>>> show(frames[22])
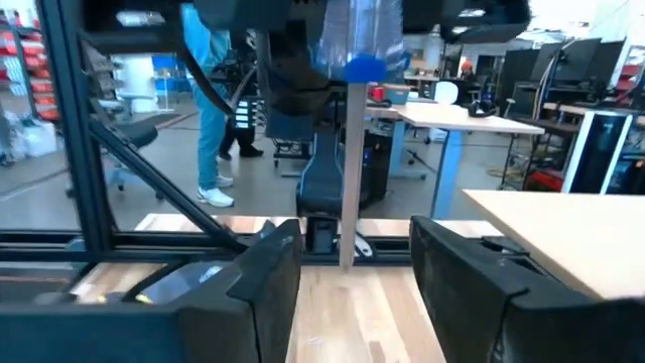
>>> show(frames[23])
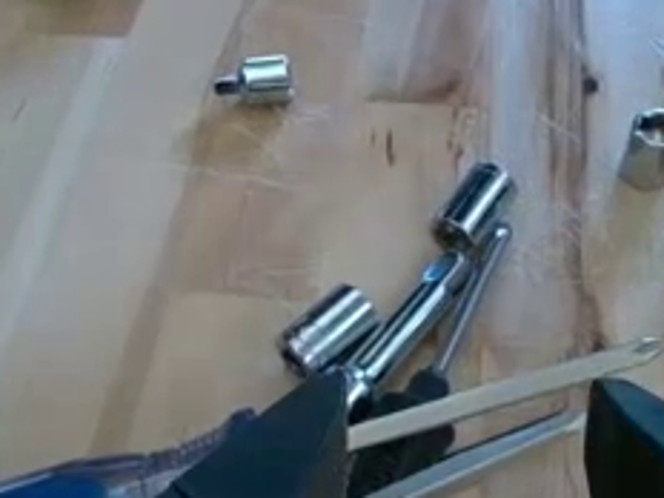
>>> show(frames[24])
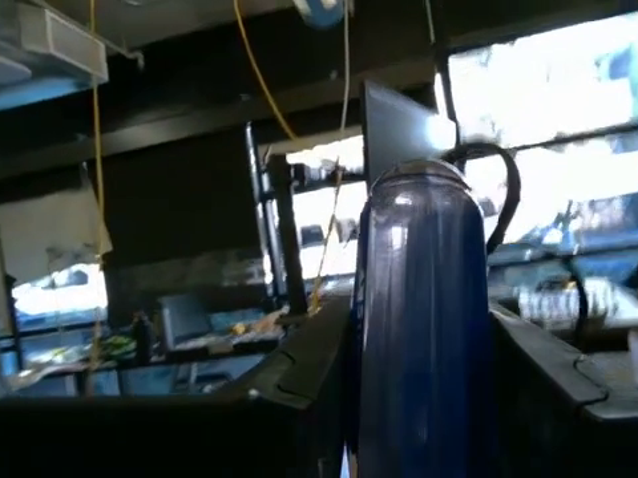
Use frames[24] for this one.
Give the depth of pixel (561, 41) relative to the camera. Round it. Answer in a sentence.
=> Its depth is about 285 cm.
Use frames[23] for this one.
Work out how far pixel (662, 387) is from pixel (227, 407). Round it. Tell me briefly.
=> 12 cm or so.
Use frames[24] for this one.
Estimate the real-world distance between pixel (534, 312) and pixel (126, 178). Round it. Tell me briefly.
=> Looks like 350 cm.
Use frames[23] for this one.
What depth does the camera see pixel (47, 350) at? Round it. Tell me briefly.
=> 27 cm, roughly.
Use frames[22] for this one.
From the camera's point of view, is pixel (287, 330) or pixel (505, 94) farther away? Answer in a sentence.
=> It would be pixel (505, 94).
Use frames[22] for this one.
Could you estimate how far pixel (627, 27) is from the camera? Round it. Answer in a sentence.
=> That's 330 cm.
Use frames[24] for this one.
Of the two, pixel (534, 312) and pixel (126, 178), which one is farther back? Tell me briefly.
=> Farther: pixel (126, 178)
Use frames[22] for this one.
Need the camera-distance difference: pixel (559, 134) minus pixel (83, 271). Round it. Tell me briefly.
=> Roughly 210 cm farther from the camera.
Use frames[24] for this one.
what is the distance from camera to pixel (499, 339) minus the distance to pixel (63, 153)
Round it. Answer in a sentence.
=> That's about -368 cm.
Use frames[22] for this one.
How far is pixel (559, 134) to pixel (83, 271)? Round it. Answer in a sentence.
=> I get 315 cm.
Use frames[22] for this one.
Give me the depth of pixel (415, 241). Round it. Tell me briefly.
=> 10 cm from the camera.
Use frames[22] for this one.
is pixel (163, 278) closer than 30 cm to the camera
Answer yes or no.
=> no
